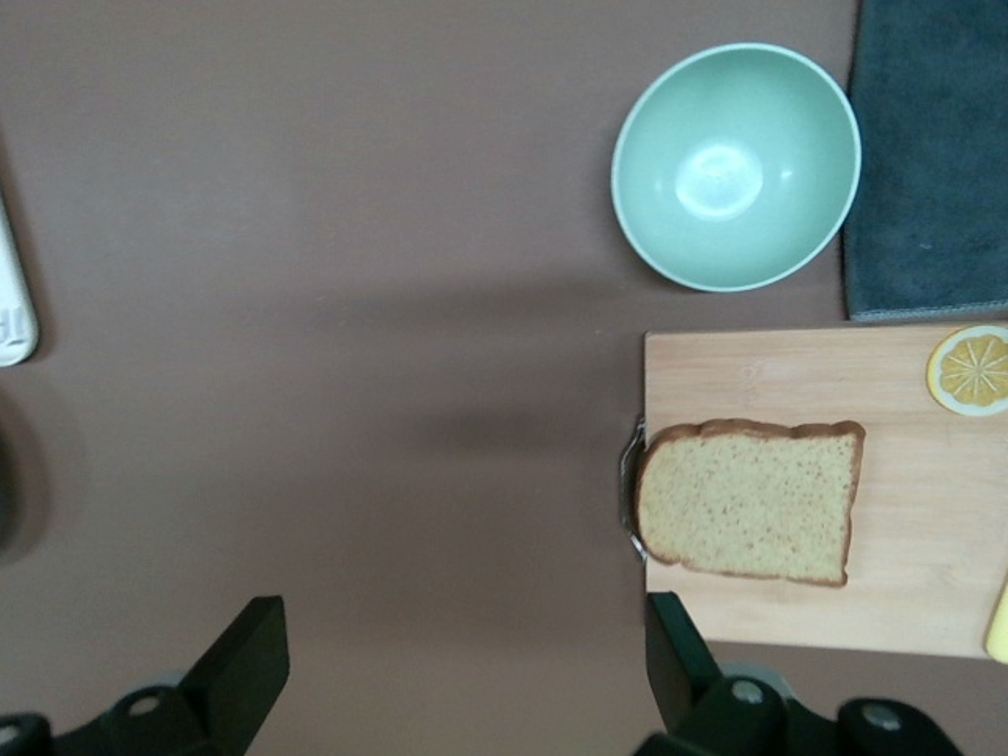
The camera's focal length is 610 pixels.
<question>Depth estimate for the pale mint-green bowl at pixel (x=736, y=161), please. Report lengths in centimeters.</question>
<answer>37.7 centimeters.</answer>
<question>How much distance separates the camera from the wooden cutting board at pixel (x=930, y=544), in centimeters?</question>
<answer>Depth: 41.4 centimeters.</answer>
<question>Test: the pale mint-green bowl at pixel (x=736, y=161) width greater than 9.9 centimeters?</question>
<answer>Yes</answer>
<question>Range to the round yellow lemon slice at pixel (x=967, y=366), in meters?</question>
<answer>0.378 meters, roughly.</answer>
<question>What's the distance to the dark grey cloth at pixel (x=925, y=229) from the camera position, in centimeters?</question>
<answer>Maybe 37.4 centimeters.</answer>
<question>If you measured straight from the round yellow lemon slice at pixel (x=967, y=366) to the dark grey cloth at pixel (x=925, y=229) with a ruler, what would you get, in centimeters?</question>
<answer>Looks like 9.0 centimeters.</answer>
